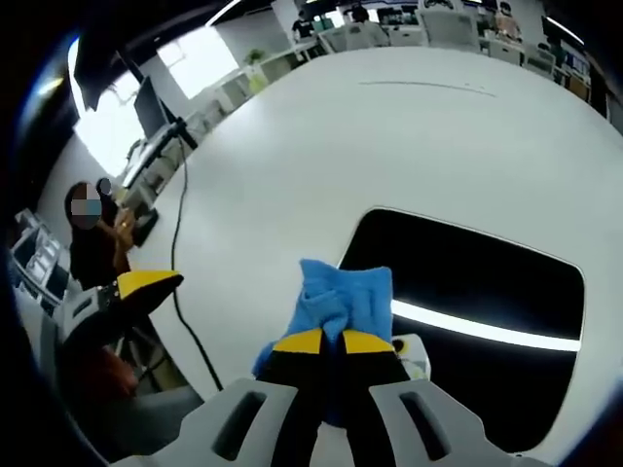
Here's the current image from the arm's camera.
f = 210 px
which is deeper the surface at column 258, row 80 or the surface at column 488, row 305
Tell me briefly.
the surface at column 258, row 80

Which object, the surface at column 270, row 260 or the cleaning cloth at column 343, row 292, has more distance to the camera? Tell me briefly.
Probably the surface at column 270, row 260.

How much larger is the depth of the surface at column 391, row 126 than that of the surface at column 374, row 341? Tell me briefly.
Something like 14.5 centimetres.

